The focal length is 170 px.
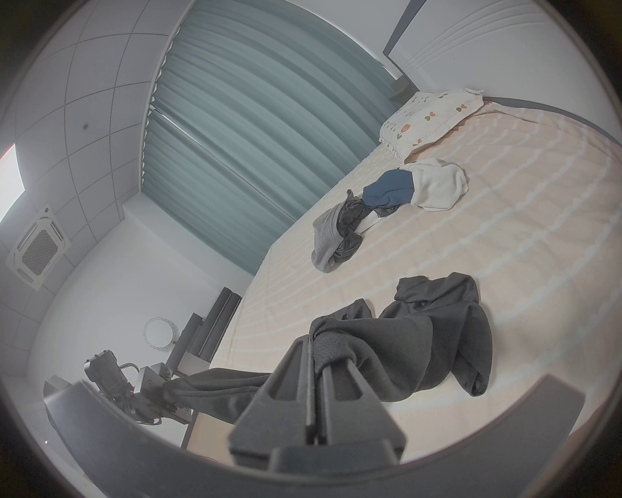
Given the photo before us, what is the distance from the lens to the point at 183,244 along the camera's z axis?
2.45 metres

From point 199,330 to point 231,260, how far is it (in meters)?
1.31

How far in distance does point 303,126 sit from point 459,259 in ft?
5.17

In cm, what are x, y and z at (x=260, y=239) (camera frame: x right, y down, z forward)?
(-71.0, -14.8, 235.0)

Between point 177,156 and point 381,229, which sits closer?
point 381,229

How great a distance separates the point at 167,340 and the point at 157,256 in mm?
1417

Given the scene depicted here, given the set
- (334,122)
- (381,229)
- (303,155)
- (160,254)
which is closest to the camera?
(381,229)

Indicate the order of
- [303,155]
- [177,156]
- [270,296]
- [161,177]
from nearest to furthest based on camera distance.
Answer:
[270,296]
[303,155]
[177,156]
[161,177]

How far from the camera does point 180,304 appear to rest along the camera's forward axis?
228.4 centimetres

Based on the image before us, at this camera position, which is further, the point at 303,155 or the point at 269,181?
the point at 269,181

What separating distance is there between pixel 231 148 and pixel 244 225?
1.02 metres

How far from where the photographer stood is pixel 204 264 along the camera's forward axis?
257.3 centimetres

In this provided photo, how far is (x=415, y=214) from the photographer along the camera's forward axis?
0.39m

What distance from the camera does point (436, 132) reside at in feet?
1.44

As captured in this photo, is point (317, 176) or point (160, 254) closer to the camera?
point (317, 176)

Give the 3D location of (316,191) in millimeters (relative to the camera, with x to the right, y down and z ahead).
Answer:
(62, -610, 1702)

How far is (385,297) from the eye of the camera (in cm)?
32.3

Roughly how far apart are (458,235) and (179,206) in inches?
125.61

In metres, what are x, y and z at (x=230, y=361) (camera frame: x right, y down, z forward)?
(-0.432, 0.609, 0.752)

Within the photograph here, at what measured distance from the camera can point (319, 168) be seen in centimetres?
153.0

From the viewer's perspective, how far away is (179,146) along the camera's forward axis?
5.095ft

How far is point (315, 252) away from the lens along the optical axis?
1.844 feet

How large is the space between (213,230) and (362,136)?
2.43 m
